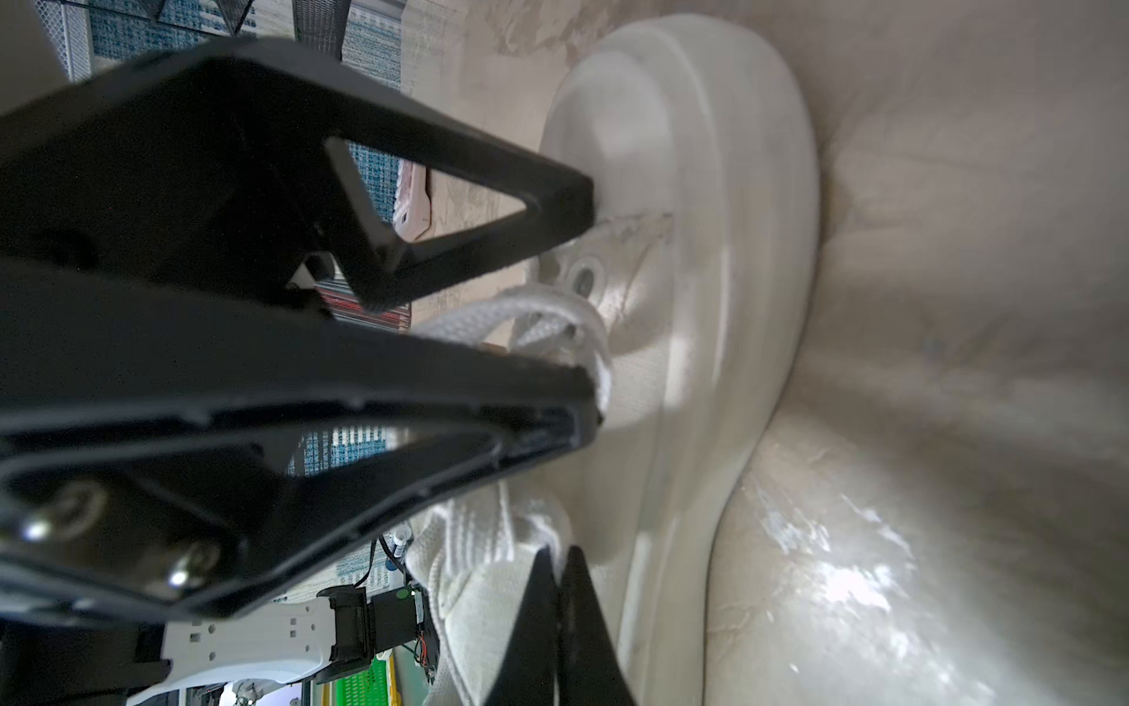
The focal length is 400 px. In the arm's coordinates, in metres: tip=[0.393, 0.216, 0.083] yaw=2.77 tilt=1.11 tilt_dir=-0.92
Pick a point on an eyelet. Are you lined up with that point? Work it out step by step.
Eyelet: at (584, 281)
Spot straight below the gripper: (613, 556)
Offset right in the picture ≈ 0.000 m
Offset up in the picture ≈ 0.066 m
Picture right, in the arm's axes = (cos(yaw), sin(yaw)) = (cos(2.77), sin(2.77)) = (-0.932, 0.363)
Picture up, in the arm's axes = (-sin(yaw), cos(yaw)) = (-0.363, -0.932)
Move = offset right * picture right + offset up * picture up = 0.000 * (-0.932, 0.363) + 0.066 * (-0.363, -0.932) = (-0.024, -0.062) m
Goal = tip + move = (0.393, 0.216) + (-0.024, -0.062) = (0.369, 0.154) m
Length of the move = sqrt((-0.024)^2 + (-0.062)^2) = 0.066 m
Lined up (within 0.02 m)? 0.066 >= 0.02, so no
